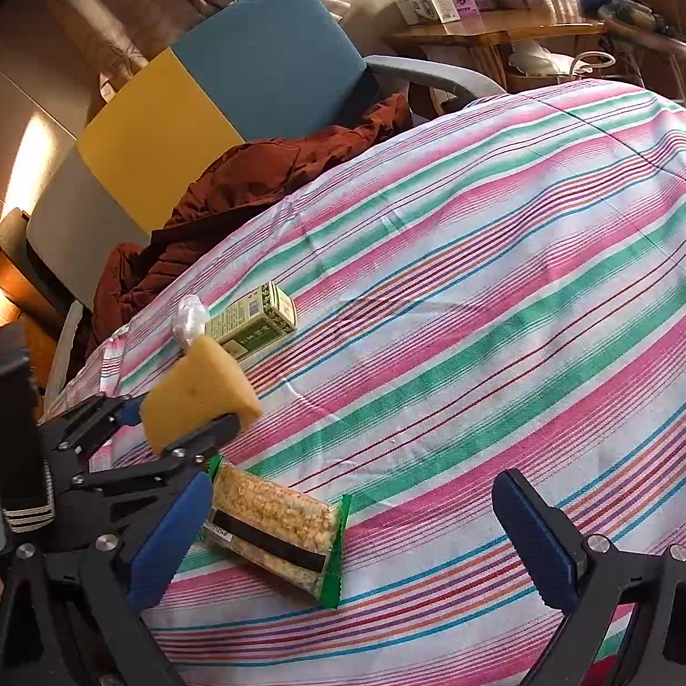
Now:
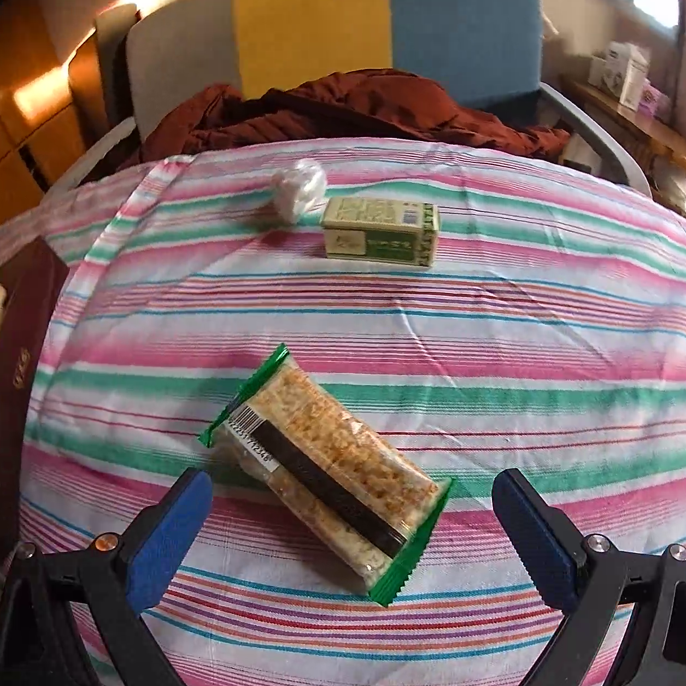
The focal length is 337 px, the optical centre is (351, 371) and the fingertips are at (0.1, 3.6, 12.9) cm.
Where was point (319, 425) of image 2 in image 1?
[245, 499]
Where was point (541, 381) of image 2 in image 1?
[410, 372]
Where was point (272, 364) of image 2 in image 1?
[214, 470]
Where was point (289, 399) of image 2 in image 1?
[227, 489]
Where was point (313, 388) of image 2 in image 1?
[237, 475]
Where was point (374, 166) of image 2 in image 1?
[239, 261]
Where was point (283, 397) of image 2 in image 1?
[223, 489]
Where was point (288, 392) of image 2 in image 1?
[225, 485]
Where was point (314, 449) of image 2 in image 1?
[248, 515]
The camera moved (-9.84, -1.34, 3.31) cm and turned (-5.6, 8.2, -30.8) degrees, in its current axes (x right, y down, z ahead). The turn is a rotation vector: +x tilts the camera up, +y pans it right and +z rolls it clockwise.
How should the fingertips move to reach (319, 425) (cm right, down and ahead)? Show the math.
In image 1: (245, 499)
Lens distortion: too large to triangulate
Depth ≈ 14.0 cm
Right of the camera = (x - centre x) * depth / focal length = (319 - 351) * 14.0 / 337 = -1.3 cm
Down from the camera = (y - centre y) * depth / focal length = (425 - 371) * 14.0 / 337 = 2.2 cm
From the fingertips = (right, down, depth) - fingertips = (-1.3, 2.2, 14.0) - (0.1, 3.6, 12.9) = (-1.4, -1.4, 1.1) cm
If I closed now, would that point be between the fingertips? maybe
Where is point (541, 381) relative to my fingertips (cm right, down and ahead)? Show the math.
In image 1: (410, 372)
Lens distortion: too large to triangulate
Depth ≈ 16.6 cm
Right of the camera ≈ 10.6 cm
Down from the camera ≈ 0.5 cm
From the fingertips = (right, down, depth) - fingertips = (10.6, 0.5, 16.6) - (0.1, 3.6, 12.9) = (10.5, -3.1, 3.7) cm
If I closed now, would that point be between the fingertips? no
